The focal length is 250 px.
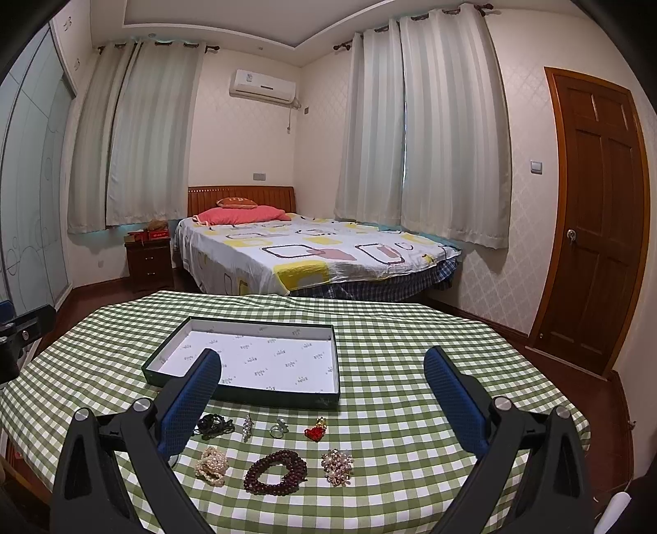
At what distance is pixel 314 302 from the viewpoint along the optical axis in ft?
2.509

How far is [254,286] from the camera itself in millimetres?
899

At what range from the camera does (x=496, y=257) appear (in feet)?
4.685

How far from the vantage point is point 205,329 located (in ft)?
1.716

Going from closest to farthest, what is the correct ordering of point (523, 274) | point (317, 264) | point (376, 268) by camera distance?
point (317, 264)
point (376, 268)
point (523, 274)

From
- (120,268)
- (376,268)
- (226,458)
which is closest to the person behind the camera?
(226,458)

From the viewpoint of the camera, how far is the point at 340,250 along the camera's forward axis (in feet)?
3.785

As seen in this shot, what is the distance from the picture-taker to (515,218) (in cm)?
126.3

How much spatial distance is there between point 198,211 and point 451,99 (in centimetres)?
257.4

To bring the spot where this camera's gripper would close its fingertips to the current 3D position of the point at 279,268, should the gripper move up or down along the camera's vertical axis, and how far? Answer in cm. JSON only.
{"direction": "up", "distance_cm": 8.0}

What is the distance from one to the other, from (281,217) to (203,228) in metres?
0.891

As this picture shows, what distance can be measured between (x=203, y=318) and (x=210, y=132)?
265.0 centimetres

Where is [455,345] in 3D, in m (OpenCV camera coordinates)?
(0.314, 0.148, 0.511)

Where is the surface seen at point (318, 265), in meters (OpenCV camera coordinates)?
(-0.006, -0.056, 0.895)

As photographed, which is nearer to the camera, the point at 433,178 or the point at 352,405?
the point at 352,405

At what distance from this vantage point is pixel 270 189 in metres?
2.914

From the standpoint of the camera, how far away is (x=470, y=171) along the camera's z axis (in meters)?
1.392

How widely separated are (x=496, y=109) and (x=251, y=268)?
181.4 centimetres

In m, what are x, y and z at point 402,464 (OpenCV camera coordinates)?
(0.102, 0.227, 0.238)

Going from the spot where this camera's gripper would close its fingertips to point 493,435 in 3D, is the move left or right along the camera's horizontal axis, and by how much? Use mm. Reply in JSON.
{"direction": "right", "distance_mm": 52}

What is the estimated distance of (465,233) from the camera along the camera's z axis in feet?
5.084

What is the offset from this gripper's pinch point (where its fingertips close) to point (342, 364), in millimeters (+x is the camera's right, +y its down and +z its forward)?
(41, 118, 321)

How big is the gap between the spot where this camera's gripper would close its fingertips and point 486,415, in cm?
8.8

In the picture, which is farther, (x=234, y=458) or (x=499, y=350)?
(x=499, y=350)

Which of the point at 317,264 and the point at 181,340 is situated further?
the point at 317,264

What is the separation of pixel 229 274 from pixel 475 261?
1600 millimetres

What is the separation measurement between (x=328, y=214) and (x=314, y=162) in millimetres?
694
